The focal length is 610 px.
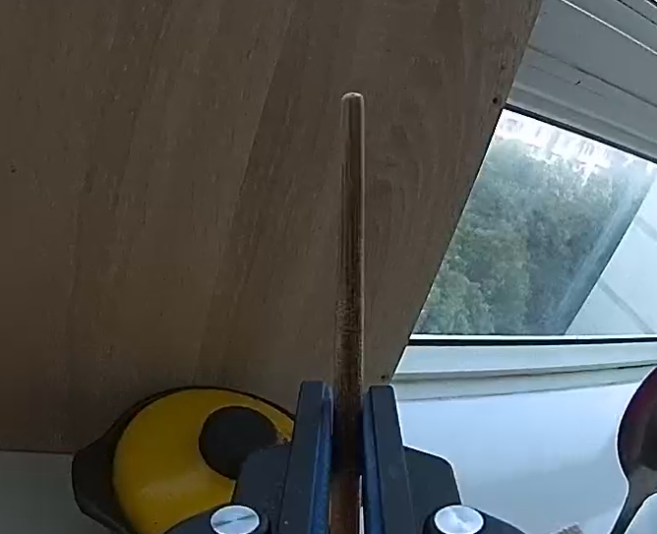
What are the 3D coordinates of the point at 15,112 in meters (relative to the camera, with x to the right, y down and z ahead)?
(-0.173, -0.084, 0.296)

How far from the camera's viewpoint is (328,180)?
39.5 centimetres

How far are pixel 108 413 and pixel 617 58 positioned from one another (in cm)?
50.4

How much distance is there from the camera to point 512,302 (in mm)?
716

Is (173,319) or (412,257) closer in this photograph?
(173,319)

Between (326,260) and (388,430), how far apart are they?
1.066 ft

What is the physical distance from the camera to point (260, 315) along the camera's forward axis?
1.408ft

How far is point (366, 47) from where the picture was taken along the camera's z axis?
355 mm

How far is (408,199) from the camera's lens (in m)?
0.427

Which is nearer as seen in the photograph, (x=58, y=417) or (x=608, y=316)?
(x=58, y=417)

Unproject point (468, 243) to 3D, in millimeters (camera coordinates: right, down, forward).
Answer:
(148, -25, 633)

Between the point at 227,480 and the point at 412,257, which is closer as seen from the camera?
the point at 227,480

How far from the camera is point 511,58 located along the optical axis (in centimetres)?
39.8

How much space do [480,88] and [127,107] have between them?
23.6cm

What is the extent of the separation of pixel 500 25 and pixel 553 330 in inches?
20.12

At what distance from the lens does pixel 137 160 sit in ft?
1.112

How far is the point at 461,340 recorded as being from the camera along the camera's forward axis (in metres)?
0.717

